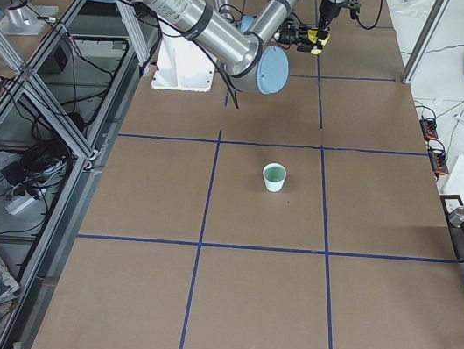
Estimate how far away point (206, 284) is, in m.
0.953
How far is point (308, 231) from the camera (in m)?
1.046
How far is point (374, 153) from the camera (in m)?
1.220
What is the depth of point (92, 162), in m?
2.167
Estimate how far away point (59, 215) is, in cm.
187.6
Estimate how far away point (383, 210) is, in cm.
108.9
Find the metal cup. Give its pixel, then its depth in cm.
(459, 214), 109.6 cm
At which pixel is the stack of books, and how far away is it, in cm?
(0, 288), 152.4 cm
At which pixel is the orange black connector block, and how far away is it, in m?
(437, 152), 1.295 m
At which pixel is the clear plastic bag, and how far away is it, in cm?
(405, 0), 196.1 cm
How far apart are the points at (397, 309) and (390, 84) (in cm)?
93.4
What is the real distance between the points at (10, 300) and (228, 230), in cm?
129.2
